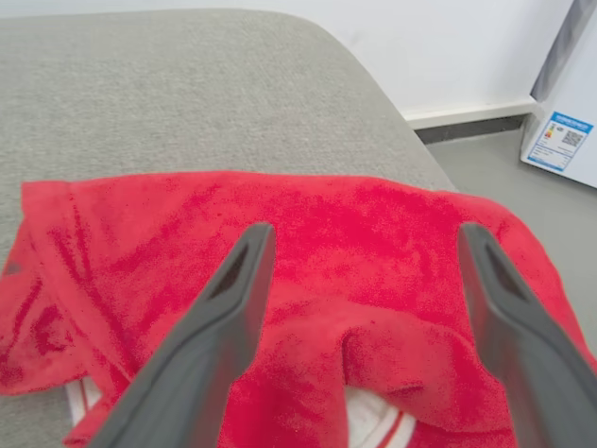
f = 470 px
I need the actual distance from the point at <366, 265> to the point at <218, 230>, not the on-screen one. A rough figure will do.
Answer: About 0.06 metres
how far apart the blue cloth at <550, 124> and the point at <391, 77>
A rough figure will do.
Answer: No blue cloth in view
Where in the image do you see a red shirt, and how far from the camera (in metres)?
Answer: <154, 254>, 0.18 metres
